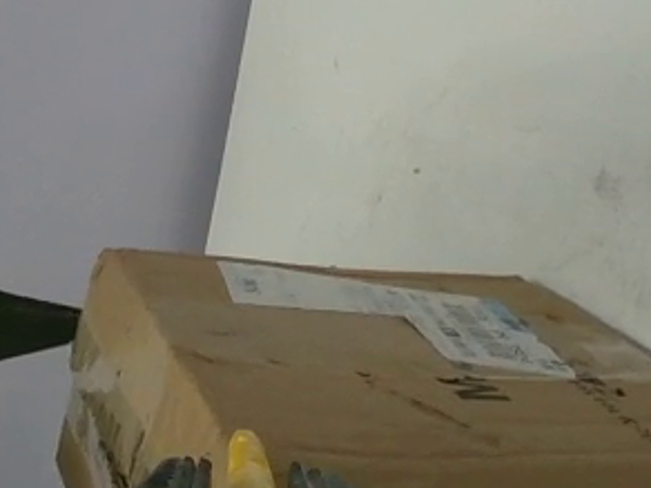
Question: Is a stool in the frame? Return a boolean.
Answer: false

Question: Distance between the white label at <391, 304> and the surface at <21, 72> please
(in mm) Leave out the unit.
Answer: 527

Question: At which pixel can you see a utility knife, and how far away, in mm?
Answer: utility knife not visible

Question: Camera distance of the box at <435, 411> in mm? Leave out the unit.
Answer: 268

